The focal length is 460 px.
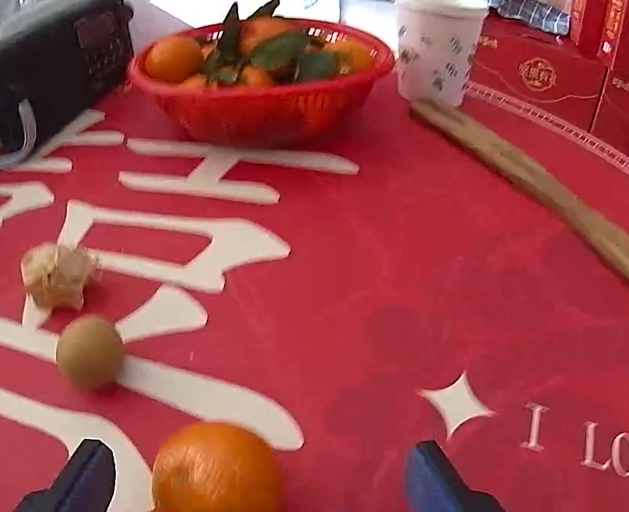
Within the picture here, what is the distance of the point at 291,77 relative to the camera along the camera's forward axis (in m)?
0.252

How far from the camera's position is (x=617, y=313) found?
0.191 metres

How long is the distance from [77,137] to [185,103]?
0.121 meters

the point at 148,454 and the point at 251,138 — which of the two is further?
the point at 251,138

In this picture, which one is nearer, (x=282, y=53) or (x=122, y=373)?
(x=122, y=373)

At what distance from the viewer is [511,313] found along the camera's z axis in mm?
188

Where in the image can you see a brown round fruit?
(89,352)

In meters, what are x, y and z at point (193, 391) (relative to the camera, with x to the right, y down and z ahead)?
(-0.043, 0.048, 0.156)

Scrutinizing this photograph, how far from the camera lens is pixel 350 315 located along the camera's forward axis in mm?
184

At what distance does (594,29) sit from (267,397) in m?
1.441

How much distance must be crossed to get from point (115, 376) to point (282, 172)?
0.491 feet

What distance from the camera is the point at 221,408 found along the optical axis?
15.2 cm

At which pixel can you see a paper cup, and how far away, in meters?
[438, 49], 0.298 meters

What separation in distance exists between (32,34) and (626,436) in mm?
406

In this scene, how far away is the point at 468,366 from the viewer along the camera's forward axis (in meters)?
0.168

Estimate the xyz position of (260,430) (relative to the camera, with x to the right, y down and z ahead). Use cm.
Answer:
(-1.7, 5.8, 14.6)

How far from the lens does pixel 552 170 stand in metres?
0.280

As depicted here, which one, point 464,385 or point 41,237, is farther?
point 41,237

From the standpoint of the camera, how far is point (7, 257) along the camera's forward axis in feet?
0.685
